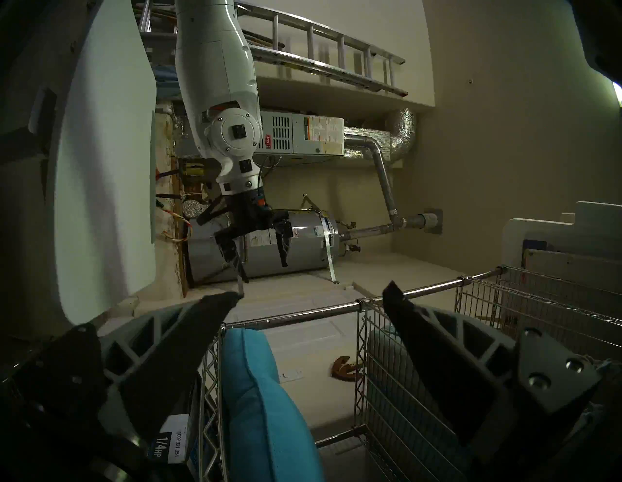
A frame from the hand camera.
Q1. From the camera's point of view, is the spot at (348, 272) or the spot at (166, 143) farther away?
A1. spot at (348, 272)

Q2. In terms of distance to the camera, which is greater: the spot at (222, 219) or the spot at (268, 179)?
A2. spot at (268, 179)

Q3. From where the camera sits, does the spot at (425, 30) lie nearer than the spot at (507, 272)? Reply YES or NO.
A3. NO

Q4. Please compute the straight-line distance between the spot at (425, 30) and the spot at (348, 272). In centimetres, please.
A4. 290

Q5. What's the spatial distance between the spot at (417, 162) and the spot at (166, 143) in centimetres?
A5. 261

Q6. Depth estimate for the spot at (417, 162), please. In centimetres, please.
A6. 272

